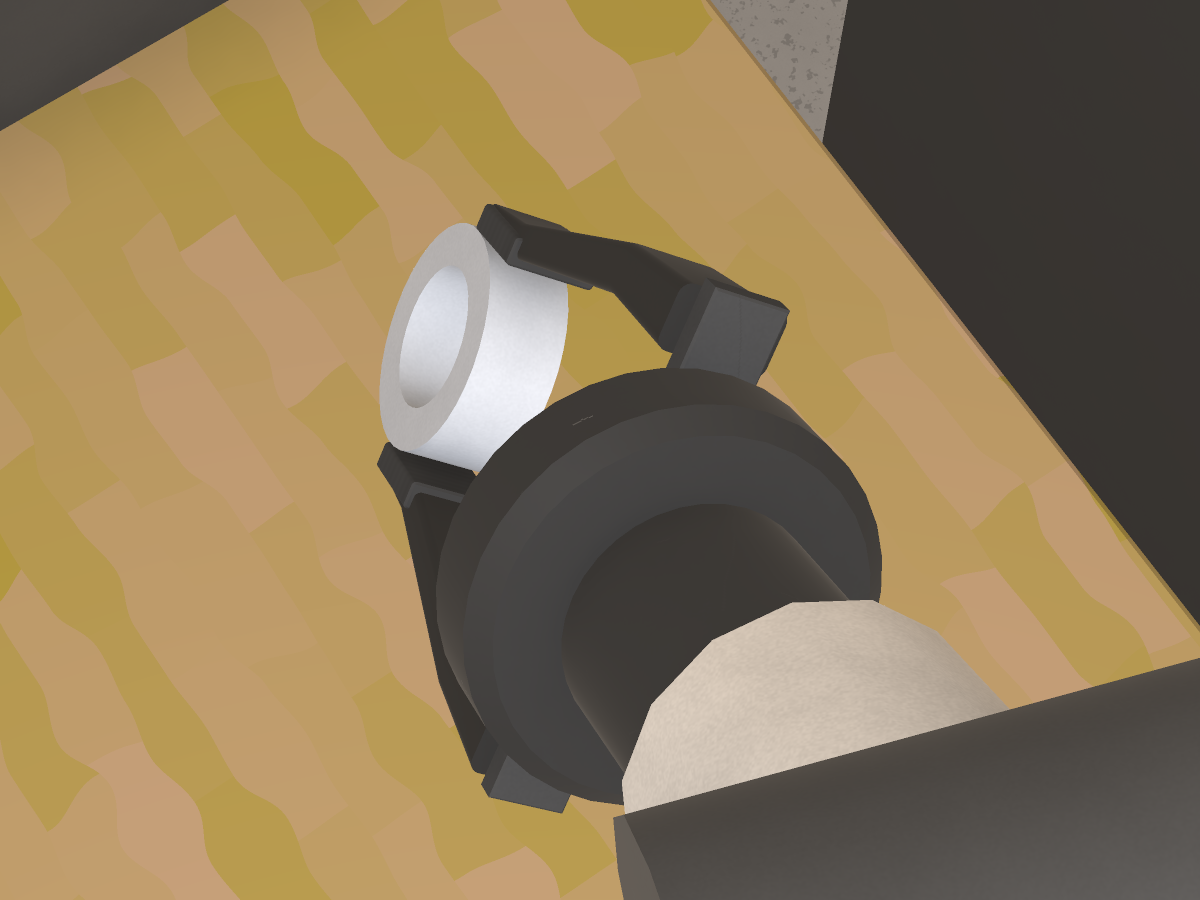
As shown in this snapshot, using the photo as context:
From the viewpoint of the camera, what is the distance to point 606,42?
967mm

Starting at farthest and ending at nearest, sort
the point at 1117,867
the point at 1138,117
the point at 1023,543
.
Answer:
1. the point at 1138,117
2. the point at 1023,543
3. the point at 1117,867

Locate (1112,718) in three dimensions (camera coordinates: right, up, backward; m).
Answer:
(0.072, -0.038, -0.431)

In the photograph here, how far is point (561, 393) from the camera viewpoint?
92.4 cm

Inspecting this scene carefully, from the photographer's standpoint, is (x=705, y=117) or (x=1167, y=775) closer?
(x=1167, y=775)

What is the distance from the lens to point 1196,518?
1.312 meters

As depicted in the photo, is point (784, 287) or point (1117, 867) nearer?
point (1117, 867)

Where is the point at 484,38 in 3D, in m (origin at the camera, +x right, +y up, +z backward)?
(-0.037, 0.130, -0.967)

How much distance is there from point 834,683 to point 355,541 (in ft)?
1.481

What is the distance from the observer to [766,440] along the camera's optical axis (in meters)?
0.542

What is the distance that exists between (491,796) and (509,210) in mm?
135

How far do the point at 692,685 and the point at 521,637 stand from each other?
2.53 inches

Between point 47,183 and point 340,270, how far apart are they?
96 mm

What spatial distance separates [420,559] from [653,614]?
0.430 feet

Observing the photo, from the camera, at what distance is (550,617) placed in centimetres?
54.2

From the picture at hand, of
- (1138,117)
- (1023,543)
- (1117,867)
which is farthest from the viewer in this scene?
(1138,117)

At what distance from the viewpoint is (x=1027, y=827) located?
41.5 centimetres

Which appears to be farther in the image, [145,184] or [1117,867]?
[145,184]

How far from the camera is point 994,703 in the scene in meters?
0.475

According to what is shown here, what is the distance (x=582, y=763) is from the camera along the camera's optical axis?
556 millimetres

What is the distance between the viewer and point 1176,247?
1.180 meters

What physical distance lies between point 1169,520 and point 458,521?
0.838m

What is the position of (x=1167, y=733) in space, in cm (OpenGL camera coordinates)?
(7.9, -3.9, -42.4)
